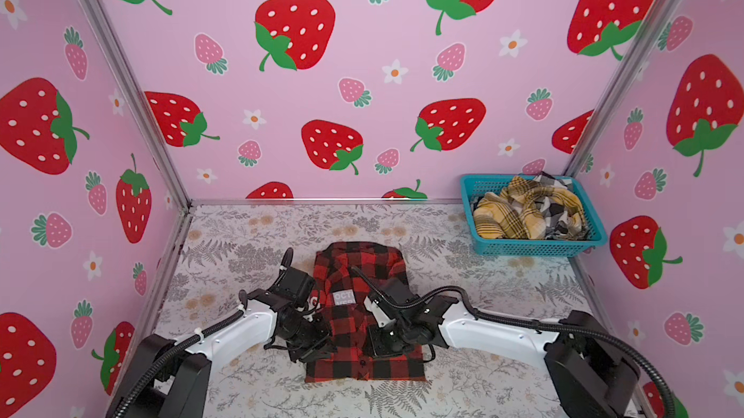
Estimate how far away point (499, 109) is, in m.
1.032
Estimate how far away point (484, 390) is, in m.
0.863
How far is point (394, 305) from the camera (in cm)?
69.2
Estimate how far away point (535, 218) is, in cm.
106.2
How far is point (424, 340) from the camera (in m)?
0.643
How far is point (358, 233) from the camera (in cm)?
115.9
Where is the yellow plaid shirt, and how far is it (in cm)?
(542, 207), 107.9 cm
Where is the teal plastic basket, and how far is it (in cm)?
(473, 187), 117.7 cm
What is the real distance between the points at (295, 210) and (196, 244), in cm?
31.0
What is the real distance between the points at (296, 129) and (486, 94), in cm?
51.1
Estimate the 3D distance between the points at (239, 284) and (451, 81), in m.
0.760
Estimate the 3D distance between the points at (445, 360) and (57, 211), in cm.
86.2
